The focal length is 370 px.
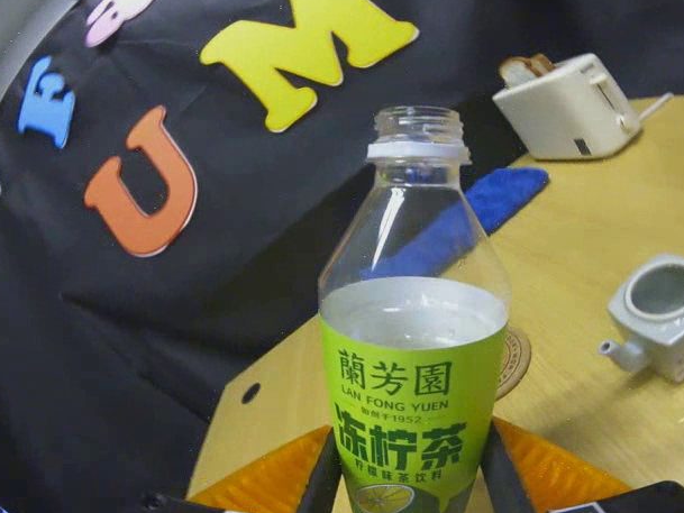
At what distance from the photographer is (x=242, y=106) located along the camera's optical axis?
0.603 m

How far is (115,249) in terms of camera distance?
0.695m

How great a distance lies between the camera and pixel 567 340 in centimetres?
22.1

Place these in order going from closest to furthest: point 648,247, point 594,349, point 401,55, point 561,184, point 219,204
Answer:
point 594,349, point 648,247, point 561,184, point 401,55, point 219,204

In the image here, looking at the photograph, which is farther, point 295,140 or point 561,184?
point 295,140

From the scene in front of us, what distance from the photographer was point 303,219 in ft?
2.150

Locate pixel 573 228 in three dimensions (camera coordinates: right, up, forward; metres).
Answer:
(0.255, 0.041, 0.339)

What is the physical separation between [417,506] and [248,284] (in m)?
0.636

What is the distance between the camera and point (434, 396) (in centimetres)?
8.9

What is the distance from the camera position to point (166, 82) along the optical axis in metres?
0.601

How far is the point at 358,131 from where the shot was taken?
59.7cm

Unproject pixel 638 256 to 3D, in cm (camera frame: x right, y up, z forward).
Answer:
(25.3, 0.5, 23.3)

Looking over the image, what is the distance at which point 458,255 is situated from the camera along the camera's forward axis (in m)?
0.095

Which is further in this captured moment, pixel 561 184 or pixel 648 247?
pixel 561 184

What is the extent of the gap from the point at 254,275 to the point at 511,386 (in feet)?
1.829

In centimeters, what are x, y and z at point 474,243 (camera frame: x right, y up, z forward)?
(3.8, 0.5, 9.7)

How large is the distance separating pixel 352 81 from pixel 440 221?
585 millimetres

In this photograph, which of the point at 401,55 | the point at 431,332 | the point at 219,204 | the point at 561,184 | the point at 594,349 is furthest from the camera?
the point at 219,204

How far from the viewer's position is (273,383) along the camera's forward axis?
54.8cm

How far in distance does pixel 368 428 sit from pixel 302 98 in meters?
0.626

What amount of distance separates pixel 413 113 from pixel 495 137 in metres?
0.593

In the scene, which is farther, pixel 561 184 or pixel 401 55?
pixel 401 55

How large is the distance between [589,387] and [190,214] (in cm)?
69.6
